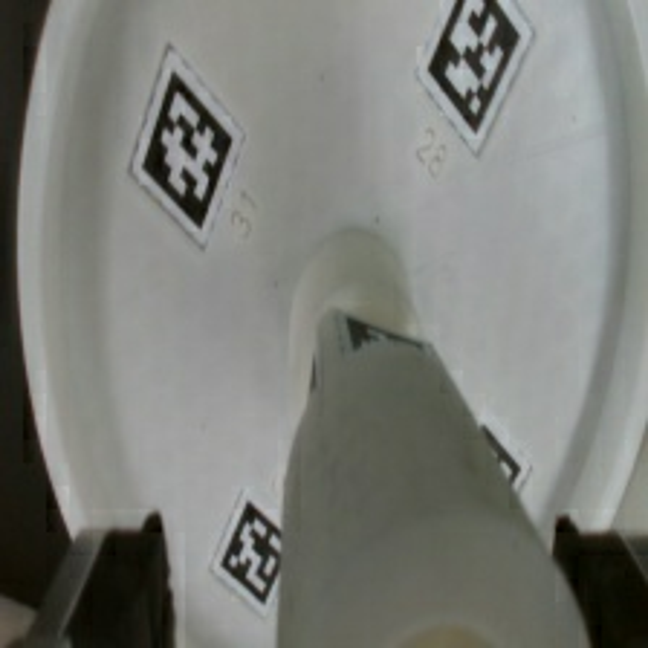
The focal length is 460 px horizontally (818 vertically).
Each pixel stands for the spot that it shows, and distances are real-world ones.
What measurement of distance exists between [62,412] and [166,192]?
0.164 ft

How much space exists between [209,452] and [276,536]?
1.26 inches

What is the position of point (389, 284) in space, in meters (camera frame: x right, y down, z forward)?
(0.019, -0.006, 0.145)

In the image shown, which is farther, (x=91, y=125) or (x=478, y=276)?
(x=478, y=276)

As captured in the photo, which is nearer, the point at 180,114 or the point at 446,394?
the point at 446,394

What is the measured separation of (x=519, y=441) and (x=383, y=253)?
0.071 metres

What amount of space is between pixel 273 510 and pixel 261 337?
0.133ft

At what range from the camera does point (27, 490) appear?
0.549 feet

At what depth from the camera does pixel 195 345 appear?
0.509ft

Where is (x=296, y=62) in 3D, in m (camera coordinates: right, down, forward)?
(-0.010, -0.043, 0.137)

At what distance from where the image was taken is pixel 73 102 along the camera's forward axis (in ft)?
0.444

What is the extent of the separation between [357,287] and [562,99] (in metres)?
0.074

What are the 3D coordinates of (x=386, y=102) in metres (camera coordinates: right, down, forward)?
(0.018, -0.038, 0.142)

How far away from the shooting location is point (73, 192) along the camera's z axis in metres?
0.142

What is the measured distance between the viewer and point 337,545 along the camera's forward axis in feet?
0.194

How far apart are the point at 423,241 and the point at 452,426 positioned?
0.089 m

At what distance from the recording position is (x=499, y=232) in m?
0.155

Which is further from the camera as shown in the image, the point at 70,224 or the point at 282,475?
the point at 282,475

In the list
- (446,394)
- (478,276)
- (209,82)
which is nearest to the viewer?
(446,394)

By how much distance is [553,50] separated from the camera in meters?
0.142

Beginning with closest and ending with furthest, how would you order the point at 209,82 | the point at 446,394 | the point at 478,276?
the point at 446,394, the point at 209,82, the point at 478,276

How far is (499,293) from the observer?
0.160 m

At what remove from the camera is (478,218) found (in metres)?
0.153
